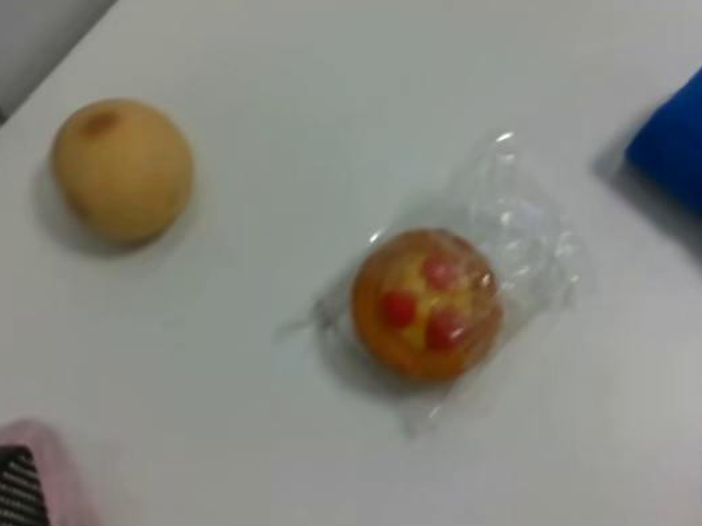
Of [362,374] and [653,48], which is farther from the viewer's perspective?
[653,48]

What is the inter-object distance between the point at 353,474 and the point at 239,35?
0.273 meters

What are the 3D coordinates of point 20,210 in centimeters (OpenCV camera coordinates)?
(-18.2, -2.9, 45.5)

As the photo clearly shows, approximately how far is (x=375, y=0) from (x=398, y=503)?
12.10 inches

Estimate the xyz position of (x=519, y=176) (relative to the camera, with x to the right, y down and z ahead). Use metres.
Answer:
(0.096, -0.050, 0.464)

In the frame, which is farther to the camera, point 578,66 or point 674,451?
point 578,66

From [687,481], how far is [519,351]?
101 mm

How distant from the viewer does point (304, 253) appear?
0.443 metres

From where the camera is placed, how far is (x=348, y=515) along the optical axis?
1.287ft

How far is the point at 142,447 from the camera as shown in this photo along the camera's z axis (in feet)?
1.326

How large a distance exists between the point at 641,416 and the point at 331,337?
0.162 m

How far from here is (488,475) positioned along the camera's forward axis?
40.1cm

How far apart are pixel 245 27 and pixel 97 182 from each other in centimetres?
15.7

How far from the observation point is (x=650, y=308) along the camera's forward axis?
0.437 metres

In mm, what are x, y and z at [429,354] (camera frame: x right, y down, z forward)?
(38, 44, 396)

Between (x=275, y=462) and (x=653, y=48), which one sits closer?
(x=275, y=462)

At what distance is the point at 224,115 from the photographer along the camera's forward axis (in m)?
0.478

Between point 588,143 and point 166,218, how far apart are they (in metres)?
0.245

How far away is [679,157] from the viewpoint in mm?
439

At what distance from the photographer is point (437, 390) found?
416 mm

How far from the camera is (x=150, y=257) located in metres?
0.443
